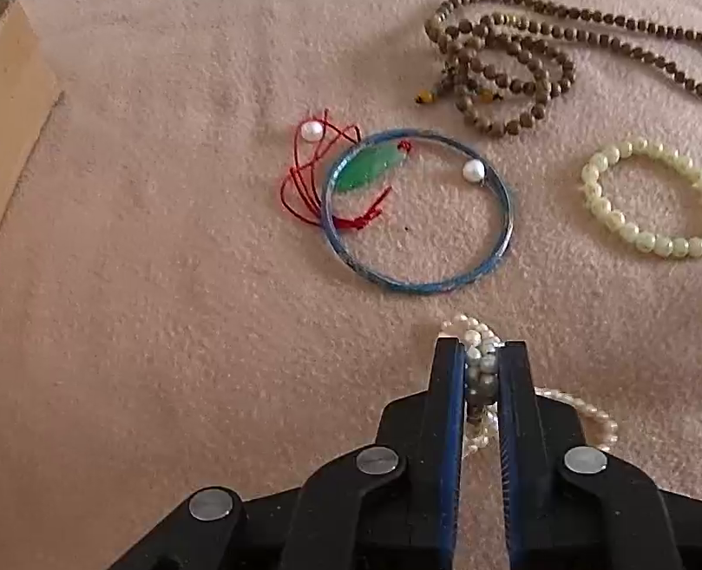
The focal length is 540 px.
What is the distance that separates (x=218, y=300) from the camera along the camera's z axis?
18.4 cm

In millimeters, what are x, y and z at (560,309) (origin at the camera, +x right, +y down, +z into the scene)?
(71, 9, 174)

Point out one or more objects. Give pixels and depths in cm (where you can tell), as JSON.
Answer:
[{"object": "blanket", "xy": [172, 324], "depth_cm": 18.2}, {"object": "blue bangle", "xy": [419, 213]}, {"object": "pale bead bracelet", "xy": [655, 199]}]

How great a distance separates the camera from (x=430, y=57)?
22.6 centimetres

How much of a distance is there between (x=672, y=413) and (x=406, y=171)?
13.3 cm

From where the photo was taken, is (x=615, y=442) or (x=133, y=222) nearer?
(x=615, y=442)

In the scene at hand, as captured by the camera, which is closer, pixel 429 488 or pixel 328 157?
pixel 429 488

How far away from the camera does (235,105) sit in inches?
8.70

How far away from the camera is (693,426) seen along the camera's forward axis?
153 millimetres

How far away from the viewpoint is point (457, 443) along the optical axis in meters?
0.09

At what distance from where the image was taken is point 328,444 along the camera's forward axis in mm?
162

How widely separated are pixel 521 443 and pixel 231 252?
5.29 inches

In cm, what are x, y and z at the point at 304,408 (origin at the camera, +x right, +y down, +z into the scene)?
(-1.6, 3.9, 16.8)

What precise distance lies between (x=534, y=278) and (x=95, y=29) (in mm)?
264

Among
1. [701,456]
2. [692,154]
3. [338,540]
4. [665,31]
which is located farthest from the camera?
[665,31]

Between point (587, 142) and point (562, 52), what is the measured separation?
0.171ft

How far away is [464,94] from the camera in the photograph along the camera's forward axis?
0.684ft

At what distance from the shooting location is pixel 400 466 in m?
0.08
